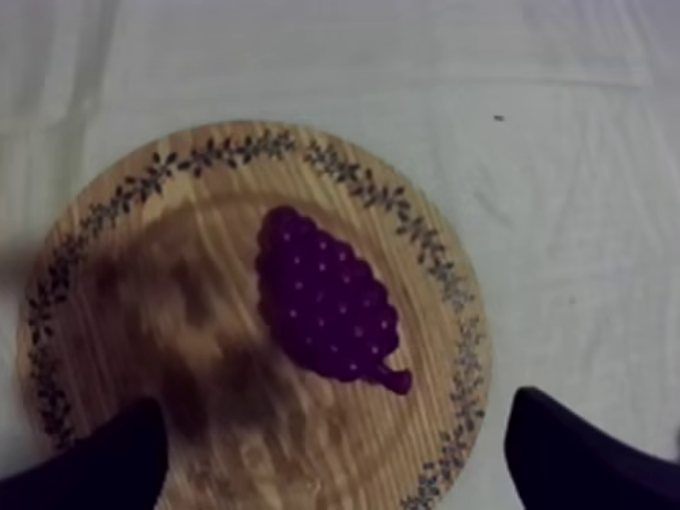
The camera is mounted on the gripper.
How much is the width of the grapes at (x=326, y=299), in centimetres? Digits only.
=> 8.4
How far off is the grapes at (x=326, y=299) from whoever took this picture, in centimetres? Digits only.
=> 37.2
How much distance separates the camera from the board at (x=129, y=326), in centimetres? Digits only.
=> 35.0
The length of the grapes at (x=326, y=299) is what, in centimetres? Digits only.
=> 14.8
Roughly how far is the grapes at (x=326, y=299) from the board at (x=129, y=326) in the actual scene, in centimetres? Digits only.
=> 14.1
